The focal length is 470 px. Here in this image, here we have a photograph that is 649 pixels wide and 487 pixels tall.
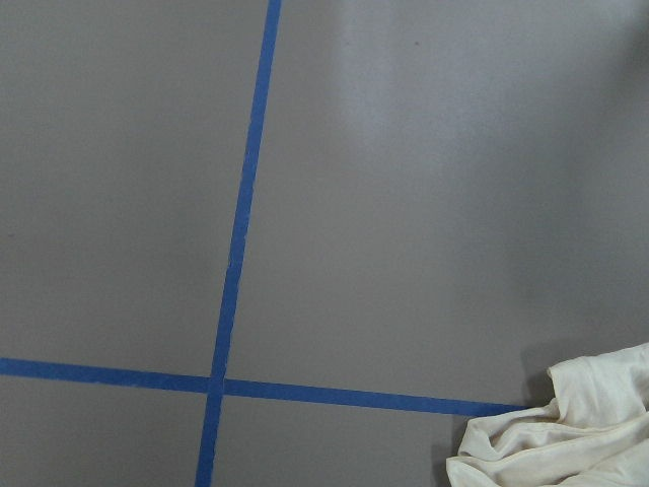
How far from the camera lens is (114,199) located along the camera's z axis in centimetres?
31.8

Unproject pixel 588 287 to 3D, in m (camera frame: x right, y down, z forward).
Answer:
(0.209, 0.033, 0.373)

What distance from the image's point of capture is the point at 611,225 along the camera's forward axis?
1.279 feet

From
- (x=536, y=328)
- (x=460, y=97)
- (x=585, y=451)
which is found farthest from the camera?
(x=460, y=97)

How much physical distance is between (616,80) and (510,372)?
11.24 inches

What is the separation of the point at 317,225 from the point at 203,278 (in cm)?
8.8

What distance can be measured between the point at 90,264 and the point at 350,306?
0.175m

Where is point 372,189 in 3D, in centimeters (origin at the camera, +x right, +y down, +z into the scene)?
(3.6, -4.3, 35.6)

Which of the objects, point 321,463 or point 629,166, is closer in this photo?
point 321,463

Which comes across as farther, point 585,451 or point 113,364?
point 585,451

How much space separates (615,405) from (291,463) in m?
0.226

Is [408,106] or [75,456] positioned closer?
[75,456]

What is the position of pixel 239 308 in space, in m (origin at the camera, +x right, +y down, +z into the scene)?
(-0.057, 0.042, 0.318)

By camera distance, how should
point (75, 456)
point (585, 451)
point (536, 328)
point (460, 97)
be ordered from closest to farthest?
point (75, 456) → point (585, 451) → point (536, 328) → point (460, 97)

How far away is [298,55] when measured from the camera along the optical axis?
0.369 m

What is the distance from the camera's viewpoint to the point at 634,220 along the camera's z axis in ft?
1.297

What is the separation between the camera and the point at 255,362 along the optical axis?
1.023 feet

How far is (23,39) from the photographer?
0.330m

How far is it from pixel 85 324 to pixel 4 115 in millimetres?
153

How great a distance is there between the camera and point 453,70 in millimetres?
394

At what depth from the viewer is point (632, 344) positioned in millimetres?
371

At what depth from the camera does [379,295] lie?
1.111 ft

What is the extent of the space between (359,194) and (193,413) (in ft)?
0.621
